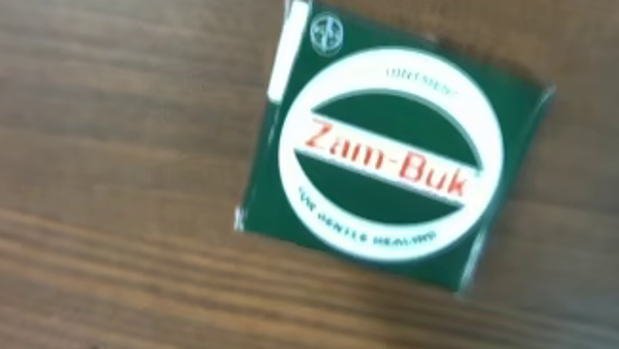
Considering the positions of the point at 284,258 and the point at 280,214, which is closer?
the point at 280,214

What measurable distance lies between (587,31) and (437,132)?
0.057 metres

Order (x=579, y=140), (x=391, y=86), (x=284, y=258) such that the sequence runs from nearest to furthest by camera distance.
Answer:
(x=391, y=86), (x=579, y=140), (x=284, y=258)

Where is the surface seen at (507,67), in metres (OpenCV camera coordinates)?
(0.056, -0.030, 0.170)

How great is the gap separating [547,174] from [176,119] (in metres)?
0.111

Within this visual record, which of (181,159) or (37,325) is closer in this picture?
(181,159)

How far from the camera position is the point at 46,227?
199 mm

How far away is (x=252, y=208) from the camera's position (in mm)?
164

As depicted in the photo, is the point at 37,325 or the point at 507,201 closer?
the point at 507,201

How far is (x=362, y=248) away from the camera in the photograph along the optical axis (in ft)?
0.540

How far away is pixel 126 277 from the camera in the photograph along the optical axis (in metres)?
0.203

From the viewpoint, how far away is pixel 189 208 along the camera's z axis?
0.193 m

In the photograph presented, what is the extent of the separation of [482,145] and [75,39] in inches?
4.48

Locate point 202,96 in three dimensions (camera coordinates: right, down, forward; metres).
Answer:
(-0.030, -0.022, 0.180)

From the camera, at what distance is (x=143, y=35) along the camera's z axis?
175 millimetres

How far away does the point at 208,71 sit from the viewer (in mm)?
177

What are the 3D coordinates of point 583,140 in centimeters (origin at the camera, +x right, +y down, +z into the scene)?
(8.2, -1.0, 17.5)

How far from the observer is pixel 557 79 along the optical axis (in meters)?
0.170

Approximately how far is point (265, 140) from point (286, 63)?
0.065ft

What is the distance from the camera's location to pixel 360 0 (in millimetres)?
167

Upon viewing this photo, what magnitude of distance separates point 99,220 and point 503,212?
0.404 ft

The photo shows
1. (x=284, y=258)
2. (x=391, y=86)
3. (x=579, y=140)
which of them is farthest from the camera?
(x=284, y=258)
